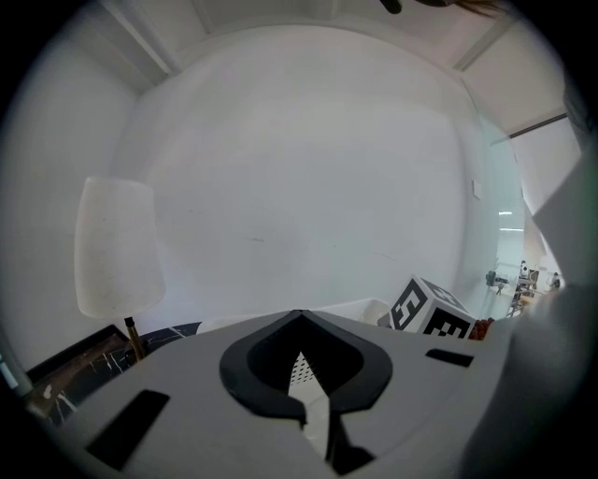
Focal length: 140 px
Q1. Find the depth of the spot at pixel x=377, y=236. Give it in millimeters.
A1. 449

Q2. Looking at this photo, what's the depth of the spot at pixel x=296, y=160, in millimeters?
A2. 437

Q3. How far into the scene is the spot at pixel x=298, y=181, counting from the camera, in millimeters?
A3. 442

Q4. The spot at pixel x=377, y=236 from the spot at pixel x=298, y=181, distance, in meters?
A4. 0.324

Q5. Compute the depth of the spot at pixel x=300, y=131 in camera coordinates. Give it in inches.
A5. 16.9

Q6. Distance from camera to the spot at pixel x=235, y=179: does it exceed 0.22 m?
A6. Yes.

